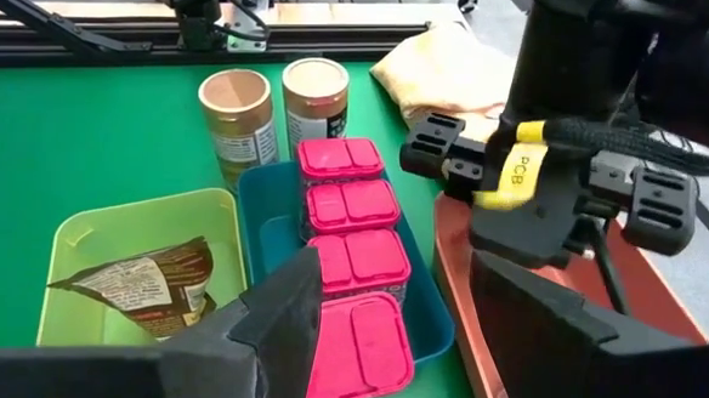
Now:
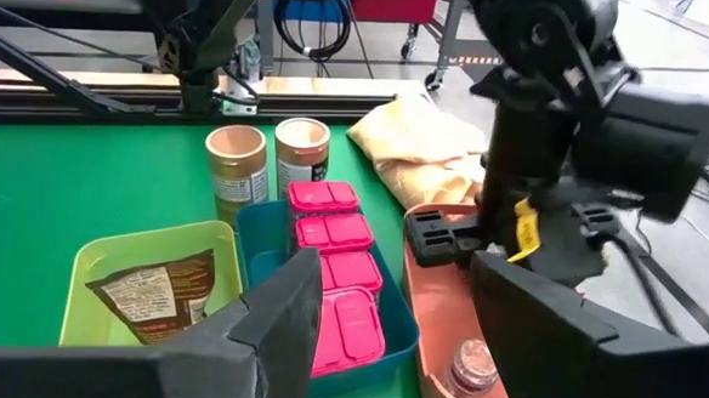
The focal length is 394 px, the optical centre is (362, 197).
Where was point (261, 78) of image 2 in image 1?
[272, 5]
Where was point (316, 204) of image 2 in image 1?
[331, 169]
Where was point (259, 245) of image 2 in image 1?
[267, 213]
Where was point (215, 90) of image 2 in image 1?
[217, 22]
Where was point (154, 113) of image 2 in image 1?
[150, 51]
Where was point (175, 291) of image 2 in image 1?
[167, 278]
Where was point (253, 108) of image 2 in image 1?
[261, 43]
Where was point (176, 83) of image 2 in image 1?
[172, 14]
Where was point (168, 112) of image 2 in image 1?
[166, 49]
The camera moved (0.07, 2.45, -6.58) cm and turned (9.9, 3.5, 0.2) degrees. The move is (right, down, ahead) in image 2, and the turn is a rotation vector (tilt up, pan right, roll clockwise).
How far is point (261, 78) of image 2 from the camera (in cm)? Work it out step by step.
In image 1: (272, 5)
Lens distortion: small
Corrected for the turn = (272, 5) rotated by (-9.9, -3.5, -0.2) degrees = (252, 82)
Shift in x = 252 - 261 = -9 px, too small to triangulate
Depth by eye: about 72.7 cm
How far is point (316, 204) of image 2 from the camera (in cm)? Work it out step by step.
In image 1: (331, 169)
Lens distortion: small
Corrected for the turn = (331, 169) rotated by (-9.9, -3.5, -0.2) degrees = (306, 237)
Shift in y = 237 - 204 = 33 px
Pixels from centre = 237 - 197 = 40 px
Depth = (focal length * move down - pixels from centre * move ahead) / shift = (394 * 2.45 - 40 * (-6.58)) / 33 = (965.3 - (-263.2)) / 33 = 1228.5 / 33 = 37.2 cm
